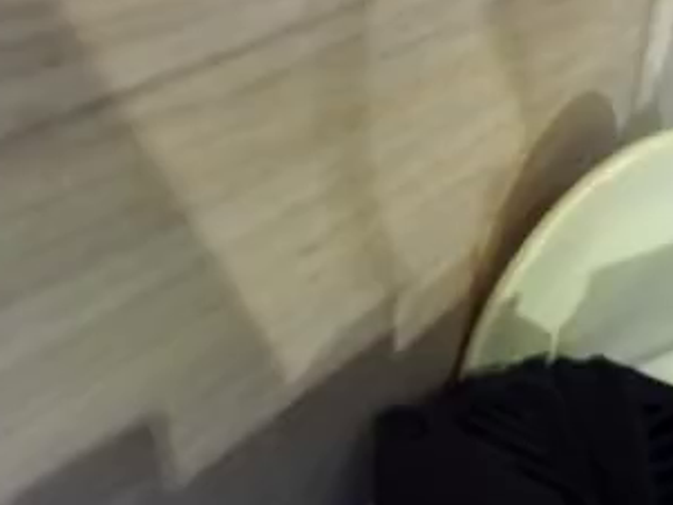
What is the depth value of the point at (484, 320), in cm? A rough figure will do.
18 centimetres
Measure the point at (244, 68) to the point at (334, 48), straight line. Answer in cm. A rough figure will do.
2 centimetres
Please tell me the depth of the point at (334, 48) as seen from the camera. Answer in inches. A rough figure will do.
4 inches
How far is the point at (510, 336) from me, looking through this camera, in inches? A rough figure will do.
7 inches
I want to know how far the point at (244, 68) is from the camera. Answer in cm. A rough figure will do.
10 centimetres
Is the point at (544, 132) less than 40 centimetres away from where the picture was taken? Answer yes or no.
Yes
